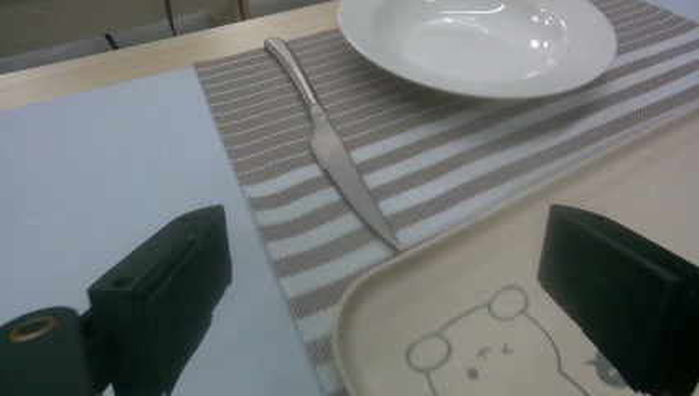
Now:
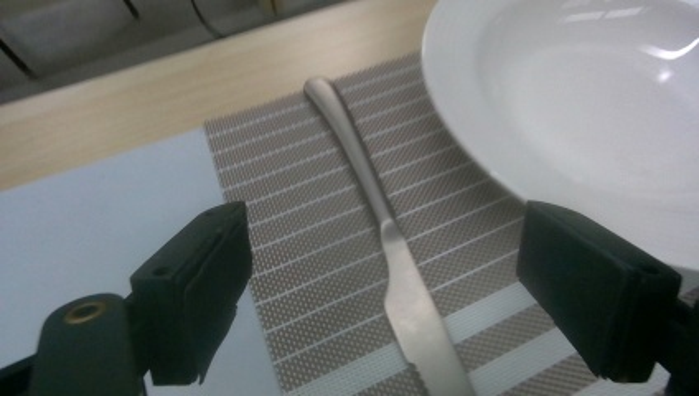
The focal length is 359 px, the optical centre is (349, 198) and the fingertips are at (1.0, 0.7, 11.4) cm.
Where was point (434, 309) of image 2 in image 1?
[342, 146]
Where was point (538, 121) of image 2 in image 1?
[416, 56]
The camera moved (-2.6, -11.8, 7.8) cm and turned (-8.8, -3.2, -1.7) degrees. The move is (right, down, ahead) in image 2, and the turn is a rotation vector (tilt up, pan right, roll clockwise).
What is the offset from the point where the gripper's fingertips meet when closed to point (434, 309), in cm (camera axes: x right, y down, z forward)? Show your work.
In image 1: (342, 146)
Lens distortion: small
With the camera's turn undone = (342, 146) rotated by (8.8, 3.2, 1.7) degrees = (365, 88)
Disparity in y = 88 - 309 = -221 px
Pixels from centre = 88 - 198 = -110 px
Depth = (focal length * move down - pixels from centre * move ahead) / disparity = (359 * (-11.8) - (-110) * 7.8) / (-221) = (-4236.2 - (-858)) / (-221) = -3378.2 / (-221) = 15.3 cm
Right of the camera = (x - centre x) * depth / focal length = (434 - 349) * 15.3 / 359 = 3.6 cm
Down from the camera = (y - centre y) * depth / focal length = (309 - 198) * 15.3 / 359 = 4.7 cm
From the fingertips = (right, down, depth) - fingertips = (3.6, 4.7, 15.3) - (1.0, 0.7, 11.4) = (2.6, 4.0, 3.9) cm
Would the fingertips close on that exact spot? no
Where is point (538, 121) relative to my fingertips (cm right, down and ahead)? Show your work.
In image 1: (416, 56)
Lens distortion: small
With the camera's turn undone = (416, 56) rotated by (8.8, 3.2, 1.7) degrees = (449, -12)
Disparity in y = -12 - 121 = -133 px
Pixels from centre = -12 - 198 = -210 px
Depth = (focal length * move down - pixels from centre * move ahead) / disparity = (359 * (-11.8) - (-210) * 7.8) / (-133) = (-4236.2 - (-1638)) / (-133) = -2598.2 / (-133) = 19.5 cm
Right of the camera = (x - centre x) * depth / focal length = (538 - 349) * 19.5 / 359 = 10.3 cm
Down from the camera = (y - centre y) * depth / focal length = (121 - 198) * 19.5 / 359 = -4.2 cm
From the fingertips = (right, down, depth) - fingertips = (10.3, -4.2, 19.5) - (1.0, 0.7, 11.4) = (9.3, -4.9, 8.1) cm
Would the fingertips close on that exact spot? no
